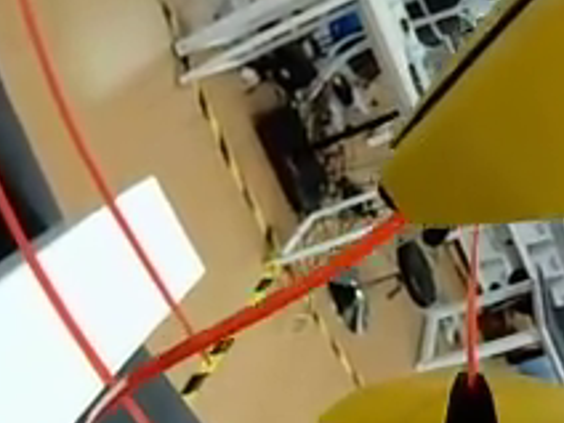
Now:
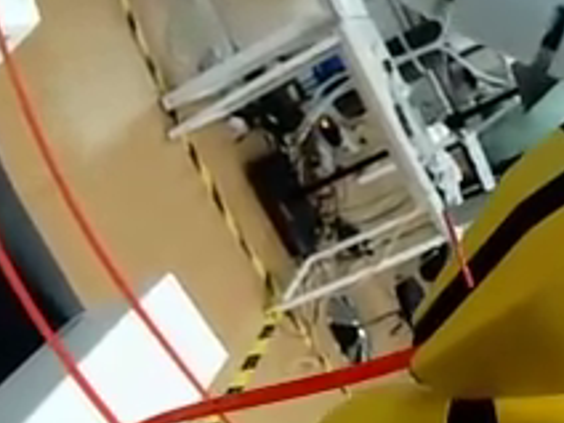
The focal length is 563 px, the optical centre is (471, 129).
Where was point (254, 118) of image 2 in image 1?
[266, 70]
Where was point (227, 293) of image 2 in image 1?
[225, 242]
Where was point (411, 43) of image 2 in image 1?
[430, 8]
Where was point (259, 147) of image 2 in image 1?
[269, 100]
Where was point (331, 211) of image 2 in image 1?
[337, 169]
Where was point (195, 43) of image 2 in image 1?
out of view
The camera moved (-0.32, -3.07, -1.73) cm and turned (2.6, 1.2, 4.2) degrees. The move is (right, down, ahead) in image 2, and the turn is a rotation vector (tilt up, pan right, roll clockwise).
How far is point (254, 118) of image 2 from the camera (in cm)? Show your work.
Same point in image 1: (266, 70)
Lens distortion: too large to triangulate
Depth by eye ≈ 238.1 cm
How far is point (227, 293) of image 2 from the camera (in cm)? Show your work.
Same point in image 1: (225, 242)
Lens distortion: too large to triangulate
Depth by eye ≈ 167.2 cm
